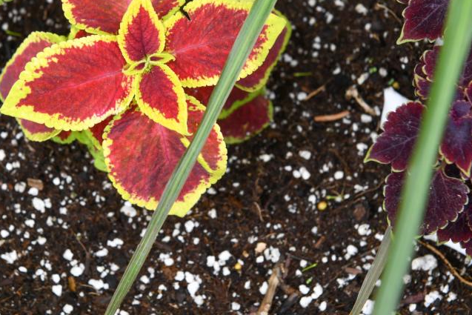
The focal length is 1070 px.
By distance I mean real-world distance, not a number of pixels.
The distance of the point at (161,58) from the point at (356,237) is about 19.8 cm.
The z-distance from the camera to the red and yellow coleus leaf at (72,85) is 54.0 cm.
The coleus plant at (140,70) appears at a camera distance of 54.9 cm.
